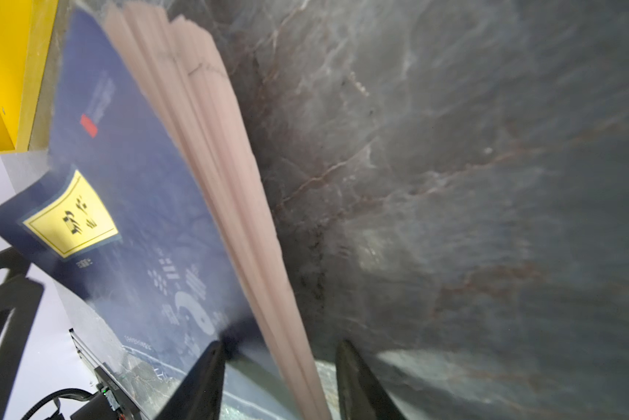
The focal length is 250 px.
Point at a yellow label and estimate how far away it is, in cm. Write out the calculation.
Position in the image: (73, 223)
Endpoints: (54, 200), (95, 243)
Size in the image = √((95 − 54)² + (243 − 200)²) = 59 px
Physical size ≈ 3.0 cm
Distance from the camera = focal length × physical size / size in the image = 250 × 3.0 / 59 = 12.7 cm
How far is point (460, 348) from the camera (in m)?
0.070
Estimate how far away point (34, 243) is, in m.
0.164
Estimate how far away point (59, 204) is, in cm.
12.9
